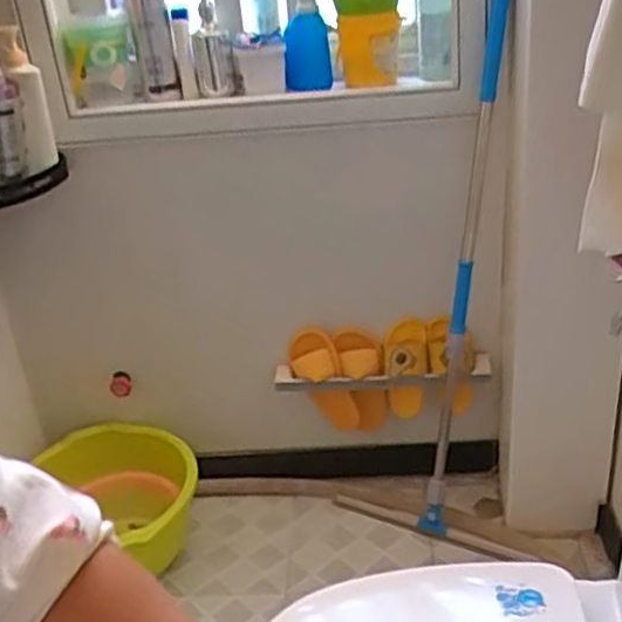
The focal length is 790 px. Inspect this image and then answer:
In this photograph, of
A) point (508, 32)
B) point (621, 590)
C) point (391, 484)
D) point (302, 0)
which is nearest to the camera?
point (621, 590)

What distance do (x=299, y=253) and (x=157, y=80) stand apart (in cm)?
47.0

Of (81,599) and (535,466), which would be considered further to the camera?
(535,466)

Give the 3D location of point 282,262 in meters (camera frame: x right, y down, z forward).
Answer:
(-0.062, -0.106, 1.748)

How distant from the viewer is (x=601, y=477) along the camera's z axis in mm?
1687

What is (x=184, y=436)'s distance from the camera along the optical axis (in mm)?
1827

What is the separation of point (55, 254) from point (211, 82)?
1.697 feet

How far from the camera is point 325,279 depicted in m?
1.766

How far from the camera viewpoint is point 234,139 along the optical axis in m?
1.596

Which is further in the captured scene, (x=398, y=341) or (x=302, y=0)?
(x=398, y=341)

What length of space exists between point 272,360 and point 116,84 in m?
0.680

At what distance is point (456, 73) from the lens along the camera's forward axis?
1.444 meters

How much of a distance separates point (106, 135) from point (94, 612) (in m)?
1.397

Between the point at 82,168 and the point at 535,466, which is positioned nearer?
the point at 82,168

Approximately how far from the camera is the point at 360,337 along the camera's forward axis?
5.644 ft

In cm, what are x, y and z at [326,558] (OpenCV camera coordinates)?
(3.3, 54.1, 170.8)

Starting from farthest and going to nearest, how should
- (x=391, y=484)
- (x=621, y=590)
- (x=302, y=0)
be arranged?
(x=391, y=484)
(x=302, y=0)
(x=621, y=590)

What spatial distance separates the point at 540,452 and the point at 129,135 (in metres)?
1.157

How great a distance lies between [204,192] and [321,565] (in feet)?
2.758

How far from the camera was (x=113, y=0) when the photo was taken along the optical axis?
58.71 inches

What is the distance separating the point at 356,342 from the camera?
68.15 inches

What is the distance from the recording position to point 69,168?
1.639m

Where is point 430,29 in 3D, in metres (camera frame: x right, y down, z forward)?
(0.220, -0.517, 1.453)
